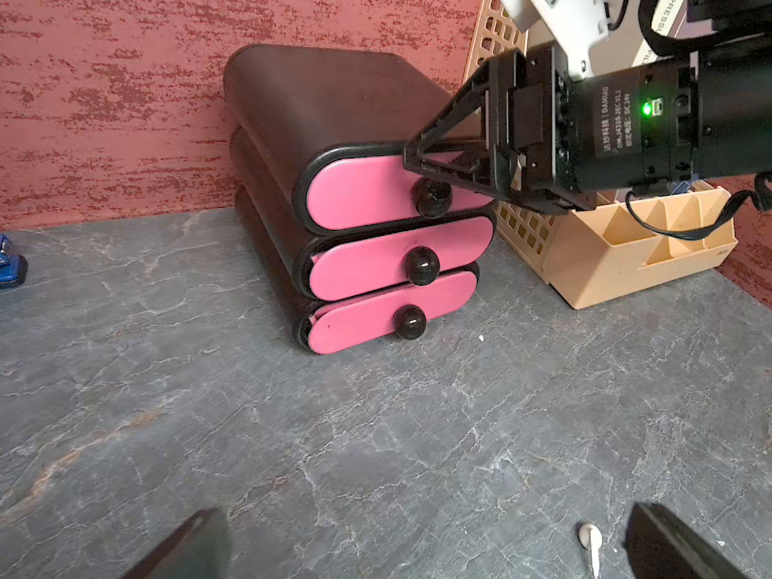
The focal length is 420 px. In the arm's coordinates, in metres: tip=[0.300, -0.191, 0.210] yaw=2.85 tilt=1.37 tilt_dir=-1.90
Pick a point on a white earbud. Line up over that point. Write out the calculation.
White earbud: pixel (590, 538)
Spot straight below the gripper: below the picture
Error right in the picture ≈ 0.160 m
Error up in the picture ≈ 0.090 m
Picture right, in the arm's axes = (cos(yaw), sin(yaw)) = (cos(2.85), sin(2.85)) = (-0.958, 0.287)
Picture up, in the arm's axes = (-sin(yaw), cos(yaw)) = (-0.287, -0.958)
Move = error right × picture right + error up × picture up = 0.160 × (-0.958, 0.287) + 0.090 × (-0.287, -0.958) = (-0.179, -0.040) m
Goal = tip + move = (0.300, -0.191) + (-0.179, -0.040) = (0.121, -0.231) m
Distance to move = √((-0.179)² + (-0.040)²) = 0.183 m
Lined up before moving (within 0.02 m)? 0.183 ≥ 0.02, so no
